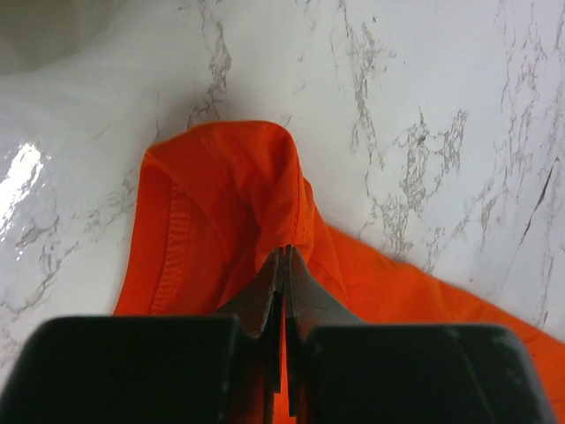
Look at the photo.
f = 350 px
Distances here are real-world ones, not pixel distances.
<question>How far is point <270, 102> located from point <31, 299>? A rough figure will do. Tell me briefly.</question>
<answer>The distance from point <270, 102> to point <31, 299> is 15 cm.</answer>
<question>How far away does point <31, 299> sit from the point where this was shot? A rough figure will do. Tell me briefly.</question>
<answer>The range from the camera to point <31, 299> is 15 cm.</answer>
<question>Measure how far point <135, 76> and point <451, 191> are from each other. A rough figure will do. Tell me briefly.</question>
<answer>As the crow flies, point <135, 76> to point <451, 191> is 24 cm.</answer>
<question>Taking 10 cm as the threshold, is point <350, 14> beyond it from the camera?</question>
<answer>yes</answer>
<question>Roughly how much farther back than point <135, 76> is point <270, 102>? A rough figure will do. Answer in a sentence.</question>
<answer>The distance from the camera to point <270, 102> minus the distance to point <135, 76> comes out to 3 cm.</answer>
